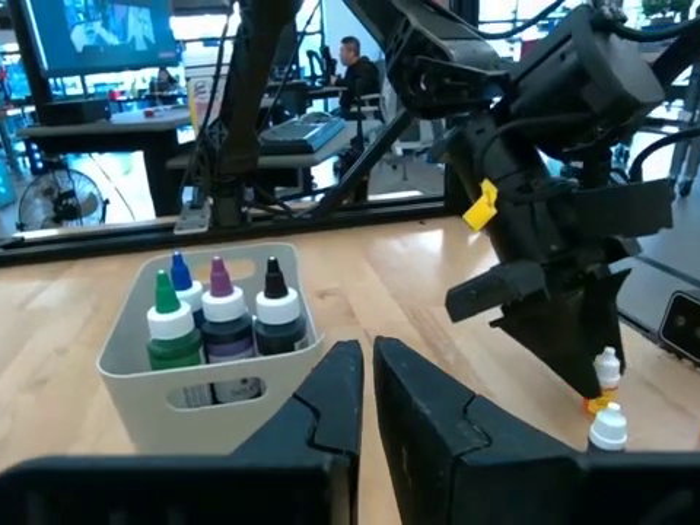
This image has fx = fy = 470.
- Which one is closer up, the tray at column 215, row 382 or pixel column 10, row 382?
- the tray at column 215, row 382
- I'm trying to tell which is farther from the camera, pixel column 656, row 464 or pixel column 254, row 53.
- pixel column 254, row 53
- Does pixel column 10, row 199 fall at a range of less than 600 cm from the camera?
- yes
